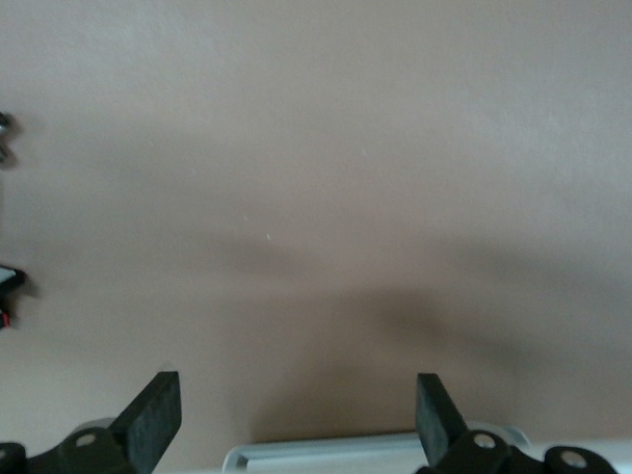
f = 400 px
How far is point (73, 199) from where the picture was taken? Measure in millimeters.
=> It's 364 millimeters away.
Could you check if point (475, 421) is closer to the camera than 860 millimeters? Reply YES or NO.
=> YES.
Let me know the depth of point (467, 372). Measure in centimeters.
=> 37.1 centimeters from the camera.
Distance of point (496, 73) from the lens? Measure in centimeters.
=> Around 31.0 centimeters.
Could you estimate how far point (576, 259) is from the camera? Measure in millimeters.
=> Somewhere near 338 millimeters.
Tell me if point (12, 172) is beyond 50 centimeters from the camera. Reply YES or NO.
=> NO.
